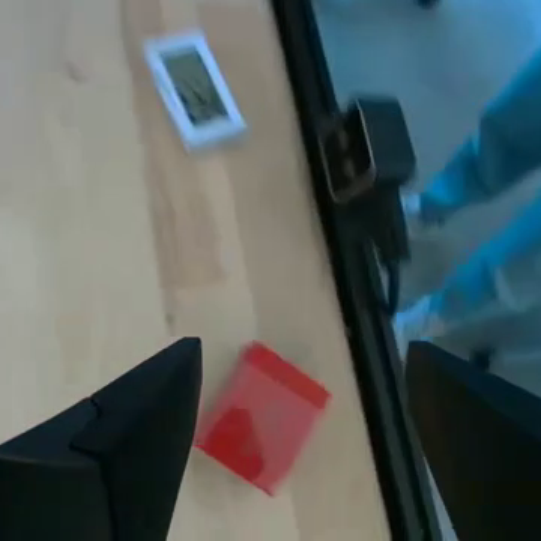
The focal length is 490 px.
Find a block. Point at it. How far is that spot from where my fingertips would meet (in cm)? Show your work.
Where the fingertips would meet: pixel (302, 360), depth ≈ 11.0 cm
Block: pixel (256, 418), depth ≈ 21.9 cm
Forward = object depth - fingertip depth = 21.9 - 11.0 = 10.9 cm
Right of the fingertips ≈ -1.0 cm
Down from the fingertips ≈ 4.6 cm
Straight-line distance = √(forward² + right² + down²) = √(10.9² + (-1.0)² + 4.6²) = 11.9 cm
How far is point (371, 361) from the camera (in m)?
0.264
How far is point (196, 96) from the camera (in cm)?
26.7
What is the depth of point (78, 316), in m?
0.236
